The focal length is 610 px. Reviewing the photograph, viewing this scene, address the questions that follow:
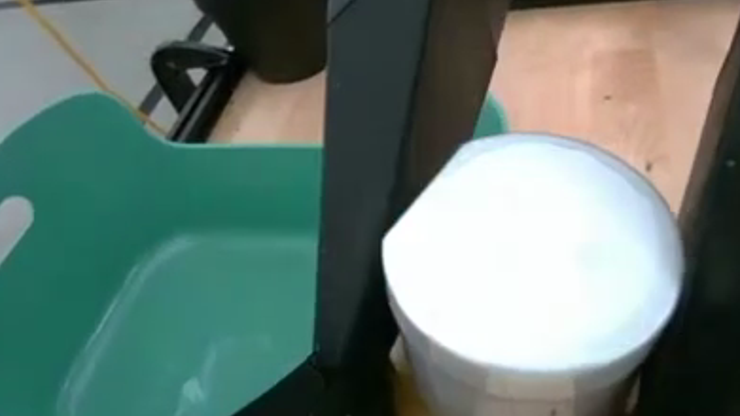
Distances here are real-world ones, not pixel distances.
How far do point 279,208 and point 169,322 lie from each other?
0.314 ft

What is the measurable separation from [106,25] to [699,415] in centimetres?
288.4

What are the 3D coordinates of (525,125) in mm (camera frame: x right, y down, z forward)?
(109, -58, 421)

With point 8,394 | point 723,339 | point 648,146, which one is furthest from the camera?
point 648,146

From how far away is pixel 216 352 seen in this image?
0.367 meters

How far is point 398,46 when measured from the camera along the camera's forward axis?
6.9 centimetres

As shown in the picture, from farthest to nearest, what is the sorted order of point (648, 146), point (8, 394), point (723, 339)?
point (648, 146) → point (8, 394) → point (723, 339)

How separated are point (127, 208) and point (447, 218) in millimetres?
377

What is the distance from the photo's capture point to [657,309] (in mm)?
56

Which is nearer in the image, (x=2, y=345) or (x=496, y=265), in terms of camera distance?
(x=496, y=265)

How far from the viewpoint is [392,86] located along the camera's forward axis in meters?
0.069

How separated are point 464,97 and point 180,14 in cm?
265.6

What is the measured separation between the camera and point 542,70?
454 millimetres

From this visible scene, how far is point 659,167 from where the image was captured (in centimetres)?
36.6

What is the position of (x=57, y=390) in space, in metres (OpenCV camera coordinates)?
(-0.173, 0.102, 0.363)

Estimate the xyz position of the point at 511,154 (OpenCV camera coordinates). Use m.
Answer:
(0.016, -0.006, 0.067)

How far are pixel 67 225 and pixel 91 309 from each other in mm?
54

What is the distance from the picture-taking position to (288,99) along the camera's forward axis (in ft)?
1.691

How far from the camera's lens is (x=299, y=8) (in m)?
0.476

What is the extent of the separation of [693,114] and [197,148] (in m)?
0.318

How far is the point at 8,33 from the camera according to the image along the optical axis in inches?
109.91

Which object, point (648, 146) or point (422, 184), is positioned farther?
point (648, 146)

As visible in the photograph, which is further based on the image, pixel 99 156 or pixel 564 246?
pixel 99 156
